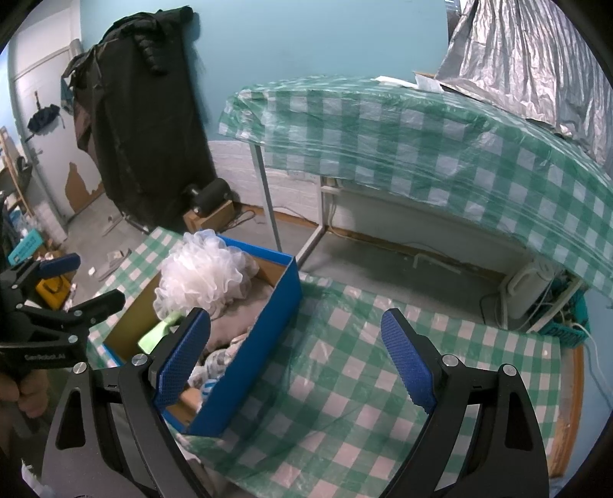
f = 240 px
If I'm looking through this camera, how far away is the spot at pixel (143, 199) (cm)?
Its depth is about 93.8 cm.
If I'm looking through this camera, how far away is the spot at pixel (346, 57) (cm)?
Its depth is about 57.4 cm.
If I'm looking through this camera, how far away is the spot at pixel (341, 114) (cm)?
Its depth is about 35.8 cm.
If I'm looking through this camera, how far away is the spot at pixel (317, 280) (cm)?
Its depth is about 46.5 cm.
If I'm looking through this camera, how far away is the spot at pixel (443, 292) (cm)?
Its depth is about 81.9 cm.
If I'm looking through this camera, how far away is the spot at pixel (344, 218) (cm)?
Its depth is about 105.7 cm.
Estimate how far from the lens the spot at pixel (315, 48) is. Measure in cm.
Its depth is about 59.3 cm.
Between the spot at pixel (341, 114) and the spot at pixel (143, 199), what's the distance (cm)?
It's about 99.2 cm.
